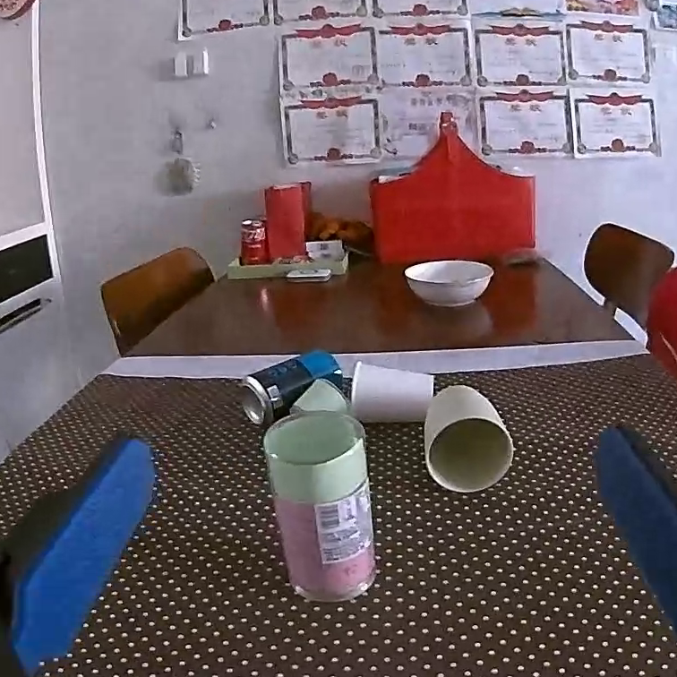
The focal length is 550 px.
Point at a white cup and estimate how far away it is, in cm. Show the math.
Pixel: (467, 441)
Edge pixels: (425, 440), (510, 437)
Span in pixels = √((510 − 425)² + (440 − 437)²) = 85 px
Actual span ≈ 8.3 cm
Depth = focal length × actual span ÷ span in pixels = 550 × 8.3 ÷ 85 = 53.7 cm
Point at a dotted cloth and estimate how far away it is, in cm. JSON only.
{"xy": [506, 655], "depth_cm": 30.0}
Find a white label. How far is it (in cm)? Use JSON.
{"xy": [342, 526], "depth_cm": 34.7}
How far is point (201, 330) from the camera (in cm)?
99.1
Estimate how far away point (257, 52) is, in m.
1.51
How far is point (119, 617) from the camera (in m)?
0.33
